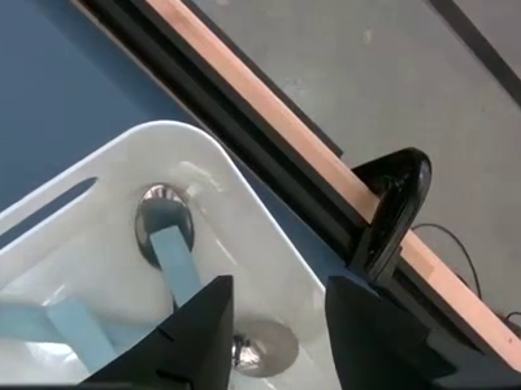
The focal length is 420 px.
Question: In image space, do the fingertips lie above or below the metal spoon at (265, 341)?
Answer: The fingertips appear above the metal spoon at (265, 341) in the photo.

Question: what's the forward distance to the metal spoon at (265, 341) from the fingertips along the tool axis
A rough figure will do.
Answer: 9 centimetres along the approach axis.

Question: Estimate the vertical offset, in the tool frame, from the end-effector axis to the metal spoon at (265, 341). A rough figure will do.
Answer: It's 8 centimetres down in the gripper's frame.

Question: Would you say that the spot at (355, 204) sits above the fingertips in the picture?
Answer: Yes.

